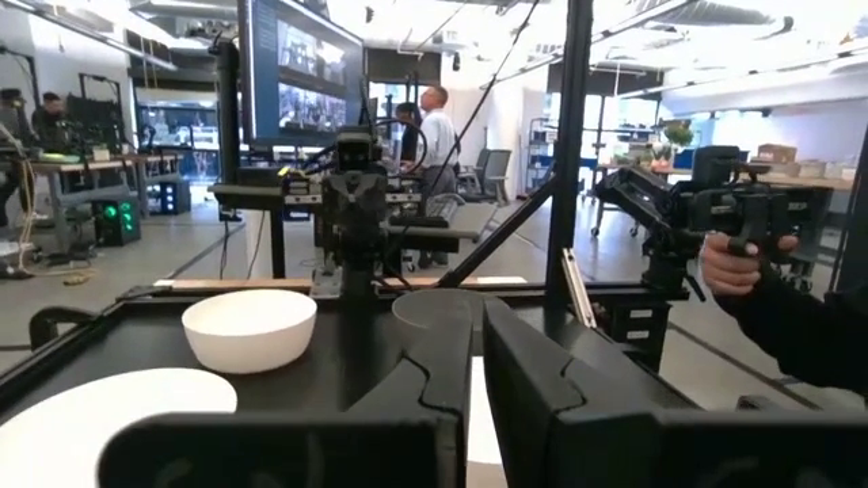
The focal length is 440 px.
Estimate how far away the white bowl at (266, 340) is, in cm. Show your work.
Actual size ~ 14.1 cm
Edge pixels: (187, 339), (313, 323)
Apparent size = sqrt((313 - 187)**2 + (339 - 323)**2) = 127 px
Distance = focal length * actual size / apparent size = 440 * 14.1 / 127 = 48.9 cm
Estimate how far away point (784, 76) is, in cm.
441.1
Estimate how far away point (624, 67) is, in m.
5.05
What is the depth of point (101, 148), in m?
4.30
